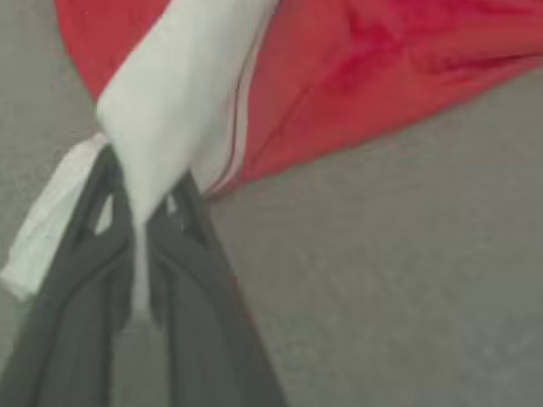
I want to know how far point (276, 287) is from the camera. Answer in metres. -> Point (276, 287) sits about 0.211 metres away.
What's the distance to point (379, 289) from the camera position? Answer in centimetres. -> 21.7 centimetres from the camera.
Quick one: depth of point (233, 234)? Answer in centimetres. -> Depth: 22.2 centimetres.
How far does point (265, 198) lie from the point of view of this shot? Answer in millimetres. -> 234 millimetres or so.
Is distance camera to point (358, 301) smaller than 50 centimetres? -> Yes
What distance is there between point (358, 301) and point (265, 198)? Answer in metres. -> I'd say 0.052 metres.
